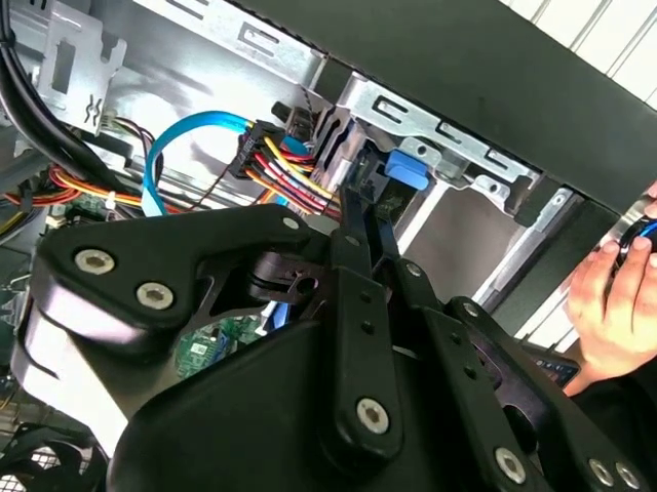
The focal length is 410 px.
> Could you figure out which of point (104, 96) and point (305, 134) is farther away? Reply in plain English.
Between point (305, 134) and point (104, 96), the one that lies farther from the camera is point (305, 134).
> Please estimate how far point (270, 65) lies from point (219, 286). Measure in inches. Reply in plain English.
The distance separating point (270, 65) and point (219, 286) is roughly 2.8 inches.
> Which object, point (322, 400) or point (136, 46), has more distance to the camera? Reply in plain English.
Of the pair point (322, 400) and point (136, 46), the one farther out is point (136, 46).
> point (211, 200) vs point (270, 65), which is further away
Reply in plain English.
Looking at point (211, 200) and point (270, 65), the one further back is point (211, 200).
> Find the distance between point (305, 134) and point (136, 46). Measure in inches. Reply in plain English.
The Euclidean distance from point (305, 134) to point (136, 46) measures 5.0 inches.
> Point (219, 286) is less than 3 inches from camera, true? Yes or no?
No
